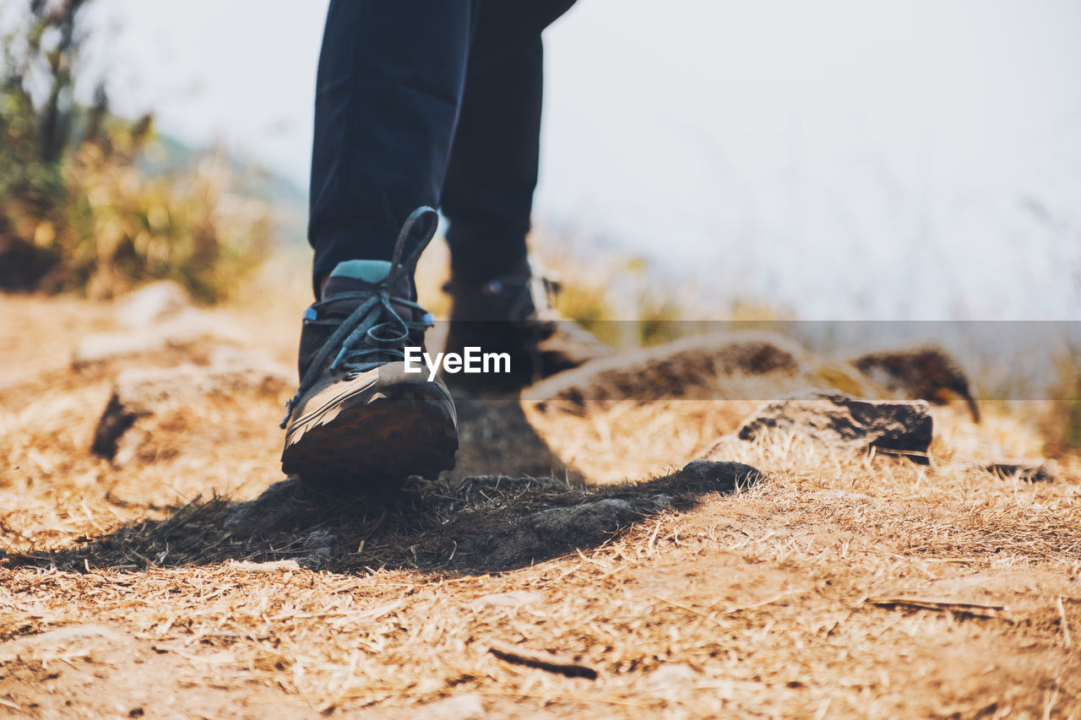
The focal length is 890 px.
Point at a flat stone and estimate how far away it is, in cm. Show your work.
Pixel: (845, 422)
Opposite edges: (750, 415), (932, 428)
Apparent size = sqrt((932 - 750)^2 + (428 - 415)^2) = 182 px
True size ≈ 14.9 cm
Depth = focal length * true size / apparent size = 890 * 14.9 / 182 = 72.9 cm
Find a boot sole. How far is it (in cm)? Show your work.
Pixel: (377, 442)
Opposite edges: (281, 462), (456, 427)
Apparent size = sqrt((456 - 281)^2 + (462 - 427)^2) = 178 px
True size ≈ 10.6 cm
Depth = focal length * true size / apparent size = 890 * 10.6 / 178 = 53.0 cm
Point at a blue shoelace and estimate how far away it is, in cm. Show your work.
Pixel: (370, 318)
Opposite edges: (284, 426), (435, 212)
Apparent size = sqrt((435 - 284)^2 + (426 - 212)^2) = 262 px
True size ≈ 16.9 cm
Depth = focal length * true size / apparent size = 890 * 16.9 / 262 = 57.4 cm
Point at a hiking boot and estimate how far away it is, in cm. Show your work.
Pixel: (367, 378)
Opposite edges: (359, 482), (417, 210)
Apparent size = sqrt((417 - 359)^2 + (482 - 210)^2) = 278 px
True size ≈ 17.2 cm
Depth = focal length * true size / apparent size = 890 * 17.2 / 278 = 55.1 cm
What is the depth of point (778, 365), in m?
1.03
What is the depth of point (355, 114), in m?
0.58
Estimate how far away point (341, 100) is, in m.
0.59
